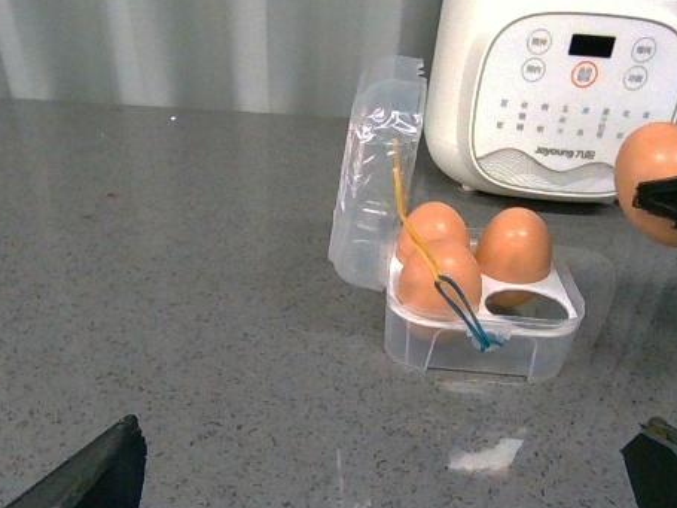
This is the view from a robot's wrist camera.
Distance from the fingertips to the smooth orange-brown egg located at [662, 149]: 21 centimetres.
